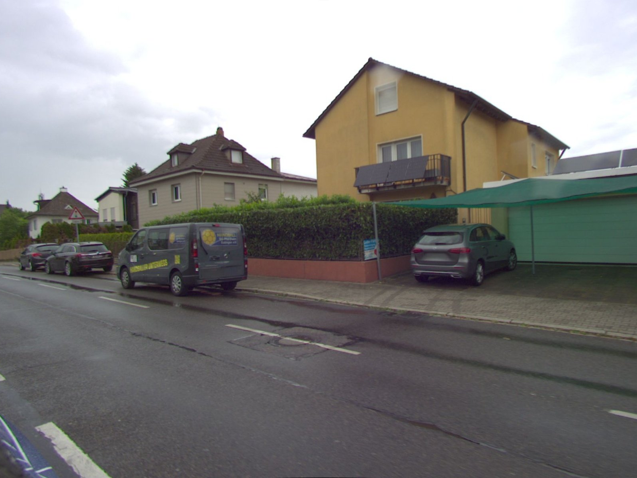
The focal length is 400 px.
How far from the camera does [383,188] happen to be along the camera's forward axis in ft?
63.5

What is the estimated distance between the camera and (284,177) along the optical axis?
38.3 metres

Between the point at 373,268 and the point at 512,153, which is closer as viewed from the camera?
the point at 373,268

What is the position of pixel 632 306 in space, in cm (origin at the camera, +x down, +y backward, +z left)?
(125, -748, -599)

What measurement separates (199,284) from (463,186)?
39.1 ft

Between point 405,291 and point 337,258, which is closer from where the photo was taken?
point 405,291

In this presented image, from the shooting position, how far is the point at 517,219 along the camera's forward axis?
13.9 m

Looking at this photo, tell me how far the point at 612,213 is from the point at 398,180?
24.3ft

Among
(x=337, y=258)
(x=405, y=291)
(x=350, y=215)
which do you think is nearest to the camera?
(x=405, y=291)

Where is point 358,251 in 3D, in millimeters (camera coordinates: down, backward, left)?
(359, -11882, -1200)

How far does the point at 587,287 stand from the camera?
9.17 metres

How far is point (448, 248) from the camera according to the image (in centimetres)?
994

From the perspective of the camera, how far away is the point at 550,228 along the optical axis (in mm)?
13172

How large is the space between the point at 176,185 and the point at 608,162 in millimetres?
26935

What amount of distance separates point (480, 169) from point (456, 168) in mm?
2790

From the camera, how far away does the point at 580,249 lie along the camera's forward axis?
1261cm

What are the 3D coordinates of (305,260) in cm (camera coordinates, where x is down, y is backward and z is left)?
(70, -1340, 46)

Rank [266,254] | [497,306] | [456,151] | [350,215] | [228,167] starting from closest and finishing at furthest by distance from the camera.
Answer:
[497,306] → [350,215] → [266,254] → [456,151] → [228,167]

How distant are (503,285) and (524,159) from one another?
11811 mm

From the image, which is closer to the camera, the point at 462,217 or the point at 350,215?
the point at 350,215

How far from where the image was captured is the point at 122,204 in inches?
1853

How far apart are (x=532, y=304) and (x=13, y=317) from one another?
10738 mm

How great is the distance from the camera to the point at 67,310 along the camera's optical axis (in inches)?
365
